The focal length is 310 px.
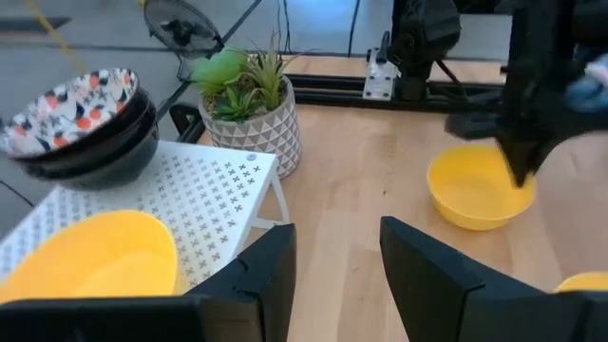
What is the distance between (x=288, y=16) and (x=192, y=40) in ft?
3.531

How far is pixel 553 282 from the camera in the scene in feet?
1.105

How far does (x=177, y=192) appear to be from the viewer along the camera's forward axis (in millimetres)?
300

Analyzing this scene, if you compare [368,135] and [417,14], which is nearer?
[417,14]

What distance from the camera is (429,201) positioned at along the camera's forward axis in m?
0.422

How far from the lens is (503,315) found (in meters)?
0.048

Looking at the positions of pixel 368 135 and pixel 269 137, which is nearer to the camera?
pixel 269 137

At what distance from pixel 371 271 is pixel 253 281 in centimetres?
33.0

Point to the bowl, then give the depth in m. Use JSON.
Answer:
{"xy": [480, 185], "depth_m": 0.424}

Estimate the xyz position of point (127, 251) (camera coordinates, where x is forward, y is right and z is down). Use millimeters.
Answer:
(247, -145, 62)

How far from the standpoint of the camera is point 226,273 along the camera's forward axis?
6.7 centimetres

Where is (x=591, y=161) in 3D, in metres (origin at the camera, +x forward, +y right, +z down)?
(0.439, 0.411, -0.019)

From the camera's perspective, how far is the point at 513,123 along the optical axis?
1.071 feet

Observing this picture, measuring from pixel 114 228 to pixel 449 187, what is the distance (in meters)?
0.399

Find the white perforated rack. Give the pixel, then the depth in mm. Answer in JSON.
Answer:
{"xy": [204, 194], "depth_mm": 295}

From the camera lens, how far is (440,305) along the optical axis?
6.7 centimetres

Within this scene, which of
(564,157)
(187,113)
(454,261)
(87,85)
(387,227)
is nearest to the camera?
(454,261)

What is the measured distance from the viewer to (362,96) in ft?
1.860

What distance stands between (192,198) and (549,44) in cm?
36.5
